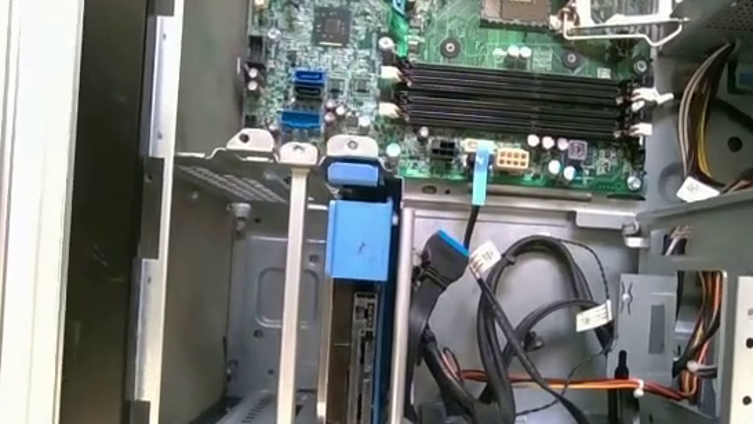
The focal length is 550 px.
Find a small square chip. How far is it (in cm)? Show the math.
Position in the image: (331, 24)
Endpoints: (332, 7), (332, 46)
Apparent span = 46 - 7 = 39 px
Physical span ≈ 2.3 cm
Distance from the camera = focal length · physical span / apparent span = 550 · 2.3 / 39 = 32.4 cm
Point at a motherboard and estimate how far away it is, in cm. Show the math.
Position in the image: (417, 44)
Endpoints: (248, 42), (650, 67)
Apparent span = √((650 - 248)² + (67 - 42)²) = 403 px
Physical span ≈ 24.2 cm
Distance from the camera = focal length · physical span / apparent span = 550 · 24.2 / 403 = 33.0 cm
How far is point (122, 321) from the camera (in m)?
0.17
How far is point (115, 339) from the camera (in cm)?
16.6
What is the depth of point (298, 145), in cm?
18.5
